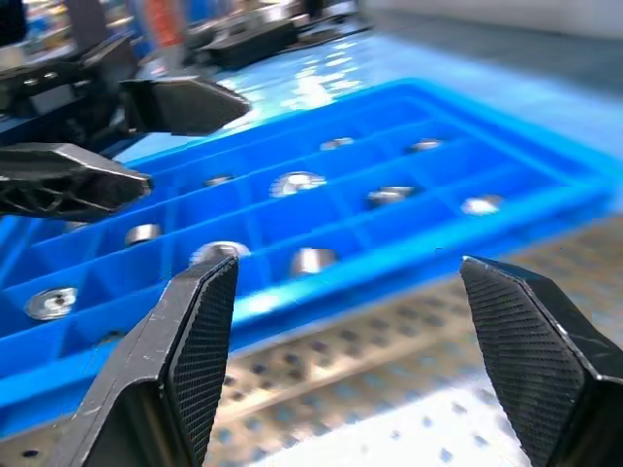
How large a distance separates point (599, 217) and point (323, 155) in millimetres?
176

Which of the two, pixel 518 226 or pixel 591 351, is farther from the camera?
pixel 518 226

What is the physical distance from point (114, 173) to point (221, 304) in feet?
0.211

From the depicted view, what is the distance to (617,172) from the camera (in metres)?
0.169

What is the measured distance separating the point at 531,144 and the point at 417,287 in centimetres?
11.2

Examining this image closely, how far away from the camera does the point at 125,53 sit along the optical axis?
0.599 feet

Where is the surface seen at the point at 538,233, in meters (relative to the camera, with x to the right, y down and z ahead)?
(0.103, -0.001, 0.168)

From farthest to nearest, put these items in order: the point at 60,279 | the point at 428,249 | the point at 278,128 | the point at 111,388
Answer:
the point at 278,128, the point at 60,279, the point at 428,249, the point at 111,388

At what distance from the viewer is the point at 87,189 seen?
0.414 feet

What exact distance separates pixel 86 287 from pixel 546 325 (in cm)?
22.4

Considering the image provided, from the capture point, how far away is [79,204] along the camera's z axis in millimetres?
131

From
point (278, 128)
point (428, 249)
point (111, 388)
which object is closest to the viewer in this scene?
point (111, 388)

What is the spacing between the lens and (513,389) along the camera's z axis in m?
0.078

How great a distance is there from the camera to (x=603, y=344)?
63mm

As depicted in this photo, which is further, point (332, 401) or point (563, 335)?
point (332, 401)

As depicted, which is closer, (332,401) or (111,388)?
(111,388)

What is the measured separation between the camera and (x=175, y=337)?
6.5 centimetres

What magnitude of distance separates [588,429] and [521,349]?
0.018 metres

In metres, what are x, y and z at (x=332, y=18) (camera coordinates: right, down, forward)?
(0.065, -0.540, 0.949)

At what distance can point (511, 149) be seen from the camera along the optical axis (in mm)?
220

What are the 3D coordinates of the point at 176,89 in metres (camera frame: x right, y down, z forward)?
(-0.059, -0.066, 0.172)

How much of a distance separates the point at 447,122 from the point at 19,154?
0.255 meters

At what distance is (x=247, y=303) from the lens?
0.501ft
